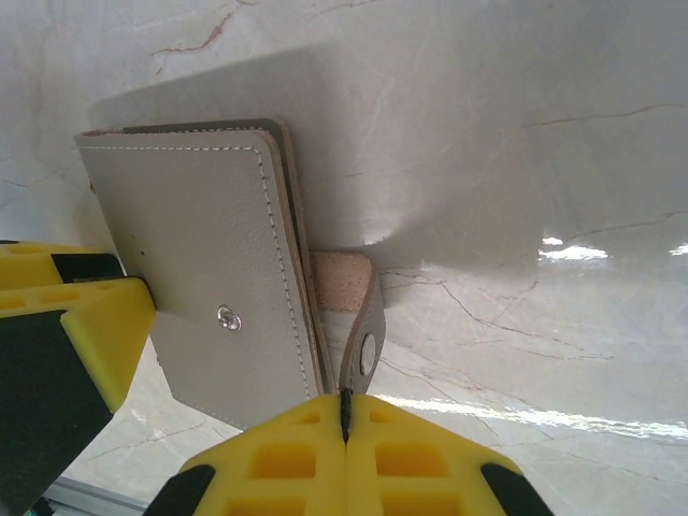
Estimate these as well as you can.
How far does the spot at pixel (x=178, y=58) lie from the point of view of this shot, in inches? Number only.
4.5

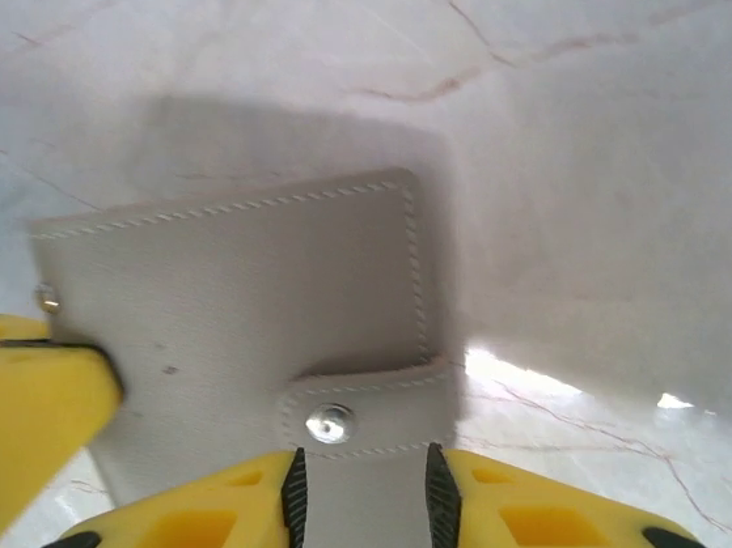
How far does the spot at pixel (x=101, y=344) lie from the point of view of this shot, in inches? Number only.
4.3

